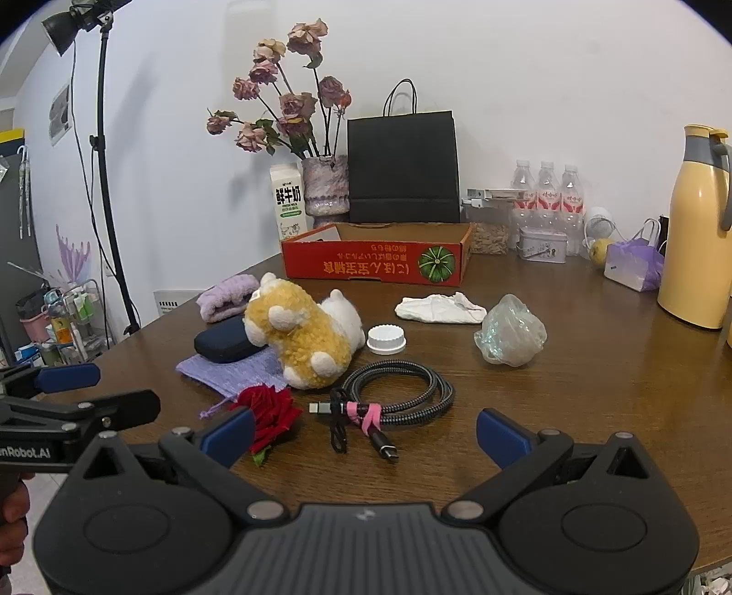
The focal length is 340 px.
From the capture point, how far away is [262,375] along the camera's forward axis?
0.304 metres

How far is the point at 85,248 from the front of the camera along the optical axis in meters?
1.289

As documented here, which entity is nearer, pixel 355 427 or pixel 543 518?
pixel 543 518

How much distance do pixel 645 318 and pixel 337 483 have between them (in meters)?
0.479

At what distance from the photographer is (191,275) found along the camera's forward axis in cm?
114.9

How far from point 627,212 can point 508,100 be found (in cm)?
41.1

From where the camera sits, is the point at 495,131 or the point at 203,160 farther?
the point at 203,160

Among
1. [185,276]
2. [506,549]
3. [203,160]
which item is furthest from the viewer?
[185,276]

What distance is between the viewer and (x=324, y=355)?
0.874 feet

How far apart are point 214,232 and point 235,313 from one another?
2.377ft

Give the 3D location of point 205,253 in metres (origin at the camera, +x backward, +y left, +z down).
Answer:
(-1.086, 0.577, -0.270)

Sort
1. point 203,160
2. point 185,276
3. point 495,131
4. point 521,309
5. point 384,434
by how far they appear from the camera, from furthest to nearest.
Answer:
1. point 185,276
2. point 203,160
3. point 495,131
4. point 521,309
5. point 384,434

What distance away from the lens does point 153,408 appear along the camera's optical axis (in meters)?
0.156

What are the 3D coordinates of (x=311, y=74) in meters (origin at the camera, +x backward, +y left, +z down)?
(-0.733, 0.155, -0.701)

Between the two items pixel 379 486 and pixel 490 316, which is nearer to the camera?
pixel 379 486

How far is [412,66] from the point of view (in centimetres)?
65.9

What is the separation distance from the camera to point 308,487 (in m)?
0.200

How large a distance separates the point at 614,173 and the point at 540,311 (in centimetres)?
56.2

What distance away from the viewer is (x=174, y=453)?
7.1 cm

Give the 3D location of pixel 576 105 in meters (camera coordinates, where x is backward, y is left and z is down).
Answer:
(-0.576, -0.508, -0.545)

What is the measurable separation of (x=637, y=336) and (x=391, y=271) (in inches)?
15.32

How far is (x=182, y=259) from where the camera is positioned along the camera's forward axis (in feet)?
3.707

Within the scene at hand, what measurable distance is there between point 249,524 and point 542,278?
611 mm
